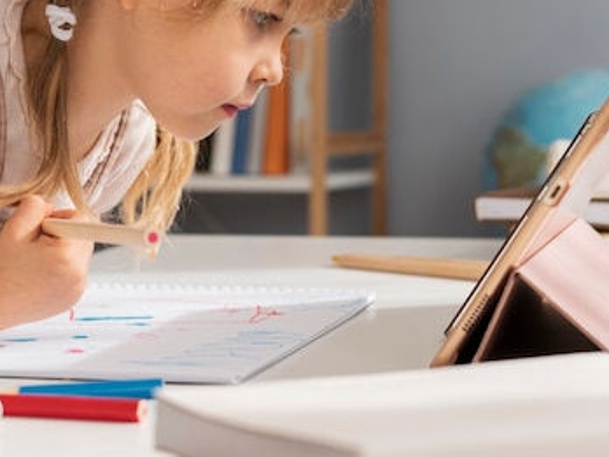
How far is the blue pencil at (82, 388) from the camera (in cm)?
62.8
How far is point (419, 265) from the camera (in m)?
1.099
